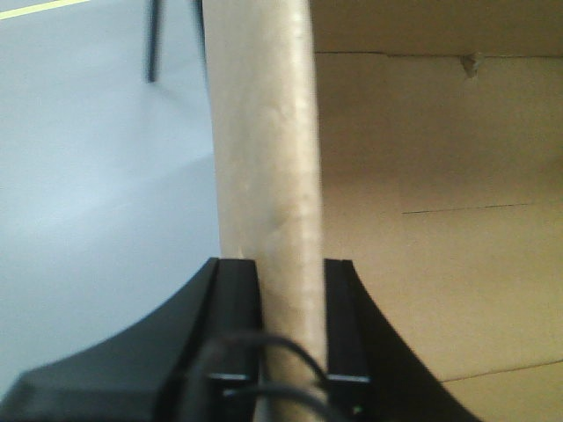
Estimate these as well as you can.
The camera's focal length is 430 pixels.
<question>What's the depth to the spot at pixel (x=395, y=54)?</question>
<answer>37.1 cm</answer>
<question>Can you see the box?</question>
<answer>yes</answer>
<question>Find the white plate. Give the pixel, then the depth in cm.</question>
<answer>I can't see the white plate here.</answer>
